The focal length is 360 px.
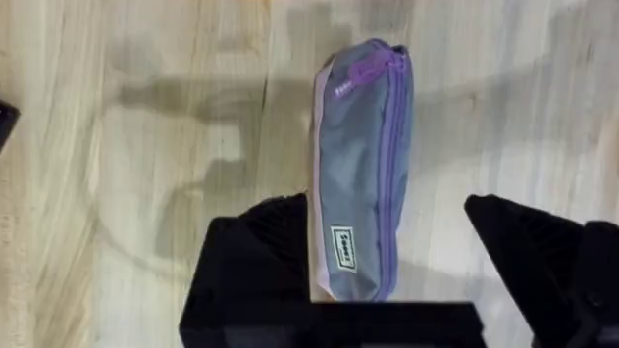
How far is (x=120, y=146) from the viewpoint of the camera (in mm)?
313

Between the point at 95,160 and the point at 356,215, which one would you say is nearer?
the point at 356,215

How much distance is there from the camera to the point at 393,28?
0.34 m

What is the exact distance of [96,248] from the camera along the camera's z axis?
0.32 meters

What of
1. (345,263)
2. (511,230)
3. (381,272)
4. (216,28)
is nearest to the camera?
(511,230)

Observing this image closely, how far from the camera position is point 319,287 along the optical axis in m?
0.35

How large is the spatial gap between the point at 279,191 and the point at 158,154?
114mm

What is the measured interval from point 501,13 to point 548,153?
15.4 cm

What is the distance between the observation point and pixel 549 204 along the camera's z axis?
389 millimetres

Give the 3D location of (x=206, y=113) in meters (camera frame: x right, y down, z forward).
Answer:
(-0.093, -0.055, 0.322)

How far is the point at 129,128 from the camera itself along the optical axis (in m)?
0.31

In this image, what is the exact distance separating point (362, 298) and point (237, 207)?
13.8 cm

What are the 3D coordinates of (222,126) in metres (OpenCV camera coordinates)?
(-0.080, -0.043, 0.326)

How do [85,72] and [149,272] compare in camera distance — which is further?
[149,272]

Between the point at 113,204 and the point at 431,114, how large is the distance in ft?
1.02

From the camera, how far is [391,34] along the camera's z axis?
1.128 ft

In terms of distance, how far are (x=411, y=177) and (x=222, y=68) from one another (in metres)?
0.21

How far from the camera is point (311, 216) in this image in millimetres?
344

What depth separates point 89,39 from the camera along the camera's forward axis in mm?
301

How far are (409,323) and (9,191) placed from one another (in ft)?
1.14

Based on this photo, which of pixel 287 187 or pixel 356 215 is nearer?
pixel 356 215

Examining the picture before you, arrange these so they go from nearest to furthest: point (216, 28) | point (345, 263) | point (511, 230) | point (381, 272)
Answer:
point (511, 230) < point (381, 272) < point (345, 263) < point (216, 28)

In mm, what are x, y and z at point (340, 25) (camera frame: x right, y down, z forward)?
(29, -138, 335)
